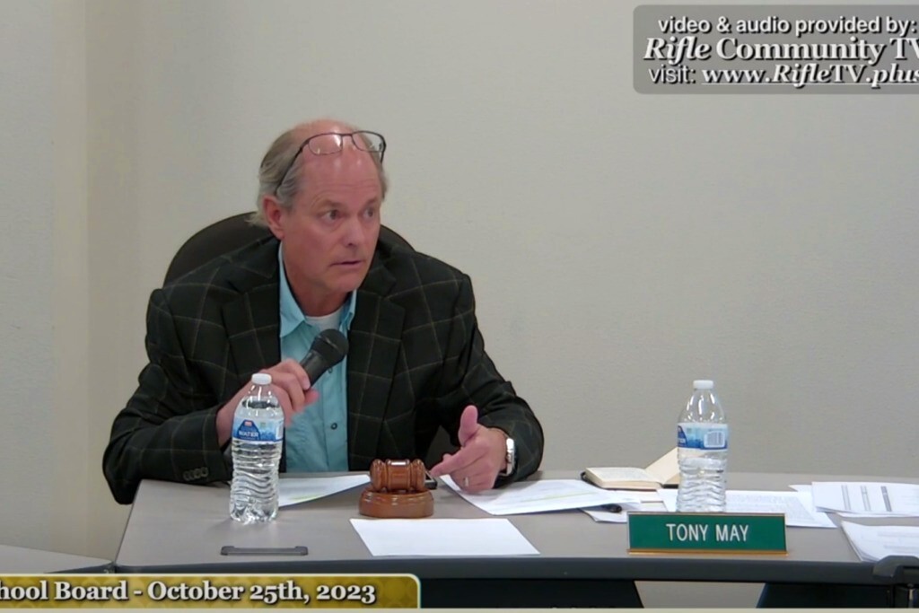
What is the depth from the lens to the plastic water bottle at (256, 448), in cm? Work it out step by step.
Opposite edges: (262, 373), (251, 523)
Real size parallel to the image plane ≈ 20.5 cm
Size in pixels = √((262 − 251)² + (523 − 373)²) = 150 px
Focal length ≈ 4110 px
Distance = focal length × real size ÷ size in pixels = 4110 × 20.5 ÷ 150 = 561.7 cm
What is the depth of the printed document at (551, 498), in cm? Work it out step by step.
Opposite edges: (459, 495), (639, 500)
Real size parallel to the image plane ≈ 25.2 cm
Size in pixels = √((639 − 459)² + (500 − 495)²) = 180 px
Distance = focal length × real size ÷ size in pixels = 4110 × 25.2 ÷ 180 = 575.4 cm
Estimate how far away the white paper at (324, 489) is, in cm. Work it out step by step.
Opposite edges: (278, 489), (368, 482)
Real size parallel to the image plane ≈ 12.7 cm
Size in pixels = √((368 − 278)² + (489 − 482)²) = 90 px
Distance = focal length × real size ÷ size in pixels = 4110 × 12.7 ÷ 90 = 580.0 cm
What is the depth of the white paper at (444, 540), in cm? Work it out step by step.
Opposite edges: (358, 536), (526, 537)
Real size parallel to the image plane ≈ 22.2 cm
Size in pixels = √((526 − 358)² + (537 − 536)²) = 168 px
Distance = focal length × real size ÷ size in pixels = 4110 × 22.2 ÷ 168 = 543.1 cm
